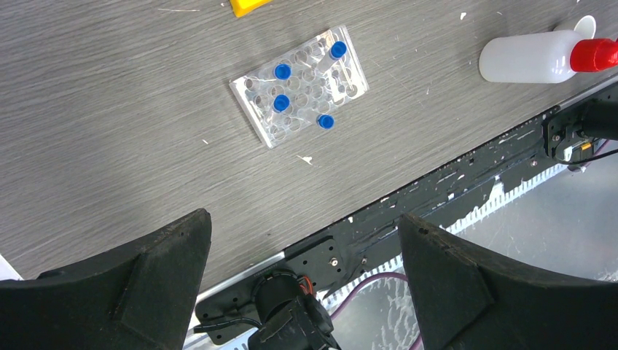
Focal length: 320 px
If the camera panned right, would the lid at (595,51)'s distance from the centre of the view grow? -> No
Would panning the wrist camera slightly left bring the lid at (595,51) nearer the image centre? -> No
